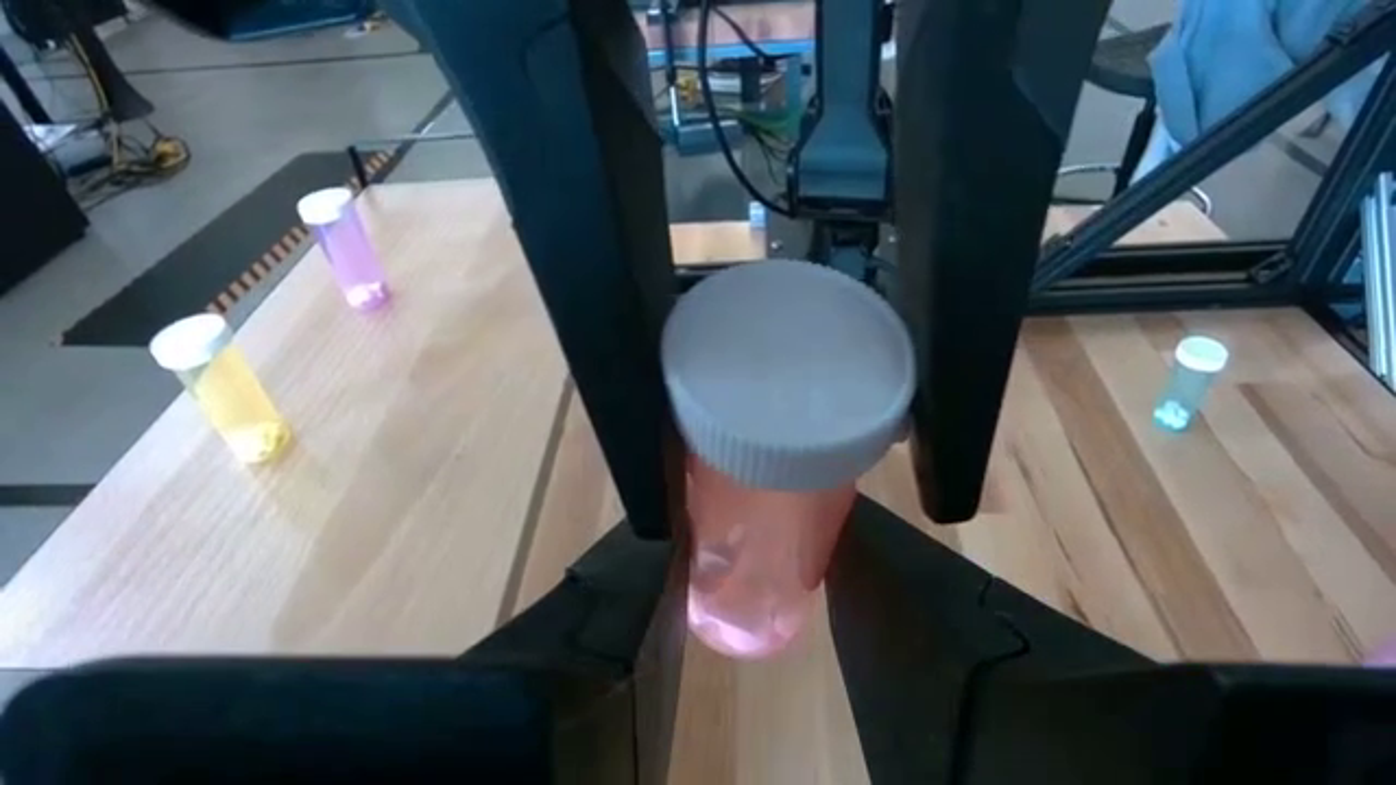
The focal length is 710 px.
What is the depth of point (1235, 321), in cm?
55.3
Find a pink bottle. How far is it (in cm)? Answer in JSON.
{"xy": [328, 208], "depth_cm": 36.0}
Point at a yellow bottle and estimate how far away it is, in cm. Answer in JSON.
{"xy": [197, 352], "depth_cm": 27.1}
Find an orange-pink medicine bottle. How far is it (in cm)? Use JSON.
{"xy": [788, 345], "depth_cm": 7.1}
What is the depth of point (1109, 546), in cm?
40.9
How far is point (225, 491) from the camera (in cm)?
29.3
